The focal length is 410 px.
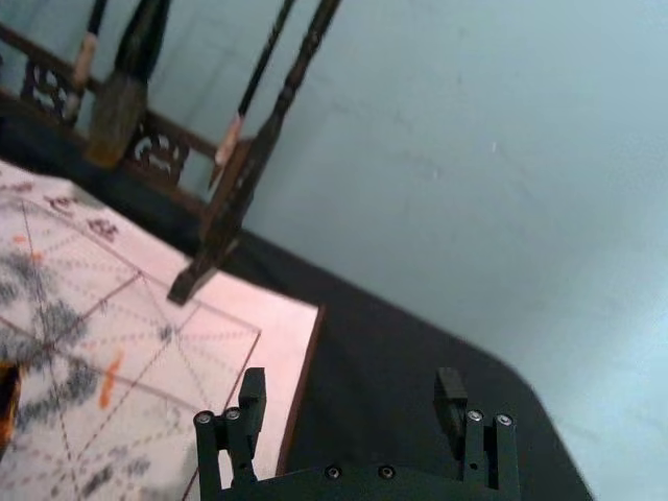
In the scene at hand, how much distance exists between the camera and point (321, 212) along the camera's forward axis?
454mm

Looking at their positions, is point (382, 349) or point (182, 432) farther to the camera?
point (382, 349)

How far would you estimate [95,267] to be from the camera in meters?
0.283

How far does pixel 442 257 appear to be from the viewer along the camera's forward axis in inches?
18.25

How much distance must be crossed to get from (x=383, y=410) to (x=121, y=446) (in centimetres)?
18.5

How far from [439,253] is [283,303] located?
0.648ft

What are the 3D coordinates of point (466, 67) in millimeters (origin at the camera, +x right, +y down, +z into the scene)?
(130, -177, 393)

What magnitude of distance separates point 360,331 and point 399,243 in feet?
0.393

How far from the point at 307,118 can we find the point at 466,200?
189 millimetres

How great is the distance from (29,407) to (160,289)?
0.122m

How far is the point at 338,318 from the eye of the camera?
1.279ft

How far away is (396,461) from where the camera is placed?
0.275m

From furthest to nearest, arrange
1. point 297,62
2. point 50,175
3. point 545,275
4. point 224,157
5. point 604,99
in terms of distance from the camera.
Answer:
point 545,275 > point 604,99 > point 50,175 > point 224,157 > point 297,62

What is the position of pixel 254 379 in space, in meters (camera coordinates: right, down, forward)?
(-0.029, 0.048, 0.153)

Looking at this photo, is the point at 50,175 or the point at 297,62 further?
the point at 50,175

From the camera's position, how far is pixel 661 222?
0.431 meters

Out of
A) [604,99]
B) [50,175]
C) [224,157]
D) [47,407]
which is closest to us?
[47,407]

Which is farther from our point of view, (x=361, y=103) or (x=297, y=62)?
(x=361, y=103)

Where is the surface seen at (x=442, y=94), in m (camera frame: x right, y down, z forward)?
(0.109, -0.154, 0.403)

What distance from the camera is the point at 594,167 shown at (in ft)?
1.366

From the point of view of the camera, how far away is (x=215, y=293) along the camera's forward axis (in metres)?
0.332

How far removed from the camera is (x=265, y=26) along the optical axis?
0.393 metres

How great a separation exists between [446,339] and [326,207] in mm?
205
